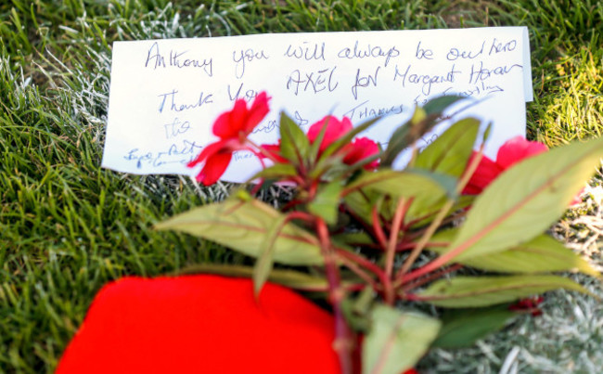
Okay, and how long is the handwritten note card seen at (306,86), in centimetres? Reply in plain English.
close to 23.3 cm
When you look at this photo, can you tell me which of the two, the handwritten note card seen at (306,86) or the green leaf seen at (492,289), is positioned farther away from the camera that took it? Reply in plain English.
The handwritten note card, it's more distant.
